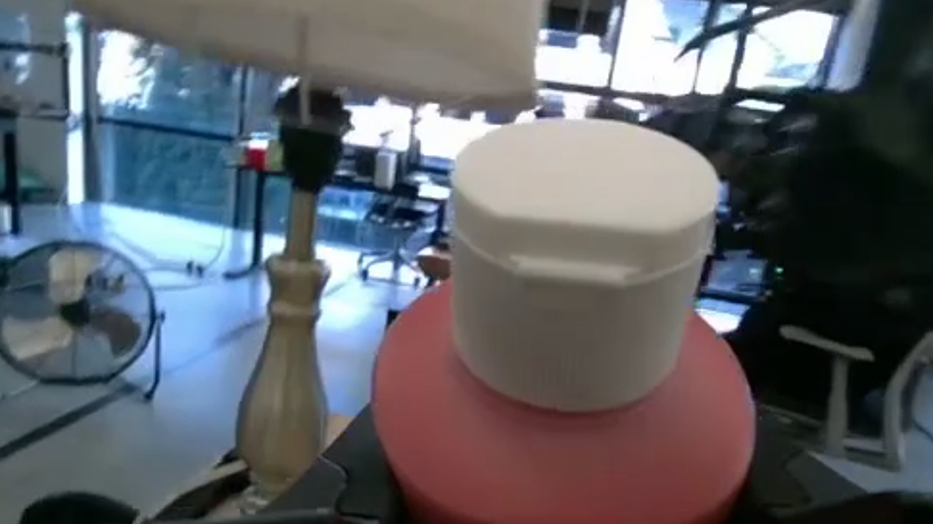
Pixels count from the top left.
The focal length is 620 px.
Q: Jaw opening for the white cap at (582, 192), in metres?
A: Somewhere near 0.025 metres.
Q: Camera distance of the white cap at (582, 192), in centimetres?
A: Close to 6.1 centimetres.
